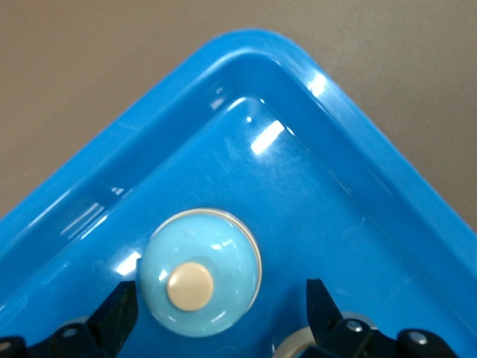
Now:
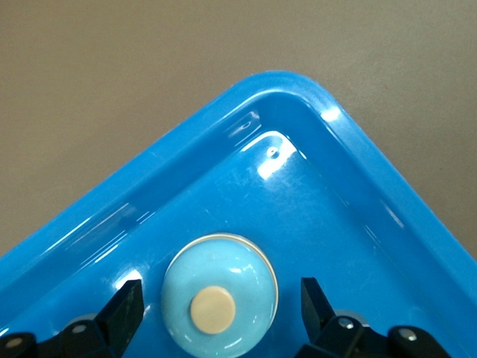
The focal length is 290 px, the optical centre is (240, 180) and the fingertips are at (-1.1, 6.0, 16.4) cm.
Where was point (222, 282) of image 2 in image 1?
[199, 258]
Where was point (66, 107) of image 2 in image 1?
[25, 86]
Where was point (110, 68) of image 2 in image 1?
[69, 39]
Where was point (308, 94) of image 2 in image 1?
[281, 53]
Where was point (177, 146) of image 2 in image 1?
[144, 117]
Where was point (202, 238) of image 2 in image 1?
[181, 213]
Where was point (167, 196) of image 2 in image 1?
[143, 171]
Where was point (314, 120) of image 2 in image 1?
[290, 83]
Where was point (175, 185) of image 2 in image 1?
[150, 159]
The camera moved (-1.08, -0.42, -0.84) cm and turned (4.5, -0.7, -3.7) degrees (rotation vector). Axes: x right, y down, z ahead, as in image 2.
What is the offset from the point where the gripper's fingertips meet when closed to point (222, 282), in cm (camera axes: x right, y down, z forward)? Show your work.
Match in image 1: (199, 258)
Lens distortion: small
Without the rotation = (199, 258) rotated by (-4.5, 0.7, 3.7) degrees = (196, 280)
Disparity in x = 196 - 222 = -26 px
Pixels from centre = 196 - 240 = -44 px
Depth = (focal length · move right - pixels from centre · move ahead) / disparity = (290 · (-1.08) - (-44) · (-0.84)) / (-26) = (-313.2 - 36.96) / (-26) = -350.16 / (-26) = 13.5 cm
Right of the camera = (x - centre x) · depth / focal length = (222 - 240) · 13.5 / 290 = -0.8 cm
Down from the camera = (y - centre y) · depth / focal length = (282 - 180) · 13.5 / 290 = 4.7 cm
From the fingertips = (right, down, depth) - fingertips = (-0.8, 4.7, 13.5) - (-1.1, 6.0, 16.4) = (0.3, -1.3, -2.9) cm
Between the fingers? maybe
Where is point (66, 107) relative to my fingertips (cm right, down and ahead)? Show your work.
Match in image 1: (25, 86)
Lens distortion: small
Without the rotation = (25, 86) rotated by (-4.5, 0.7, 3.7) degrees = (41, 98)
Disparity in x = 41 - 66 = -25 px
Pixels from centre = 41 - 240 = -199 px
Depth = (focal length · move right - pixels from centre · move ahead) / disparity = (290 · (-1.08) - (-199) · (-0.84)) / (-25) = (-313.2 - 167.16) / (-25) = -480.36 / (-25) = 19.2 cm
Right of the camera = (x - centre x) · depth / focal length = (66 - 240) · 19.2 / 290 = -11.5 cm
Down from the camera = (y - centre y) · depth / focal length = (107 - 180) · 19.2 / 290 = -4.8 cm
From the fingertips = (right, down, depth) - fingertips = (-11.5, -4.8, 19.2) - (-1.1, 6.0, 16.4) = (-10.4, -10.8, 2.8) cm
Between the fingers? no
